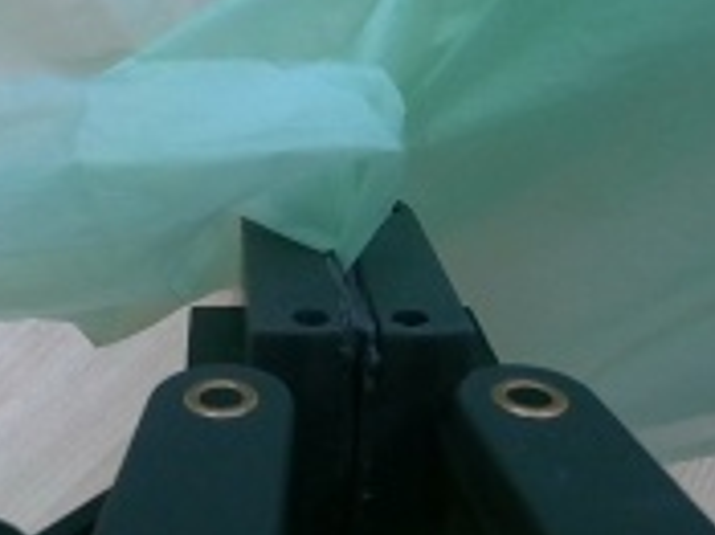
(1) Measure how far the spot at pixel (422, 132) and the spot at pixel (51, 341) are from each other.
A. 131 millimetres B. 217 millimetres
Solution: A. 131 millimetres
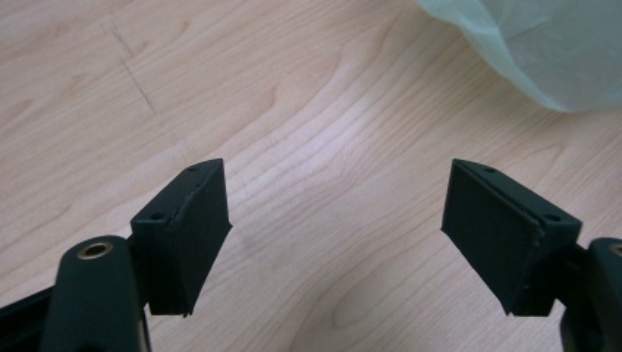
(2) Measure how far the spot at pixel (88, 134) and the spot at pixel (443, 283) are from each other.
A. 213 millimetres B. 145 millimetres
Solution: A. 213 millimetres
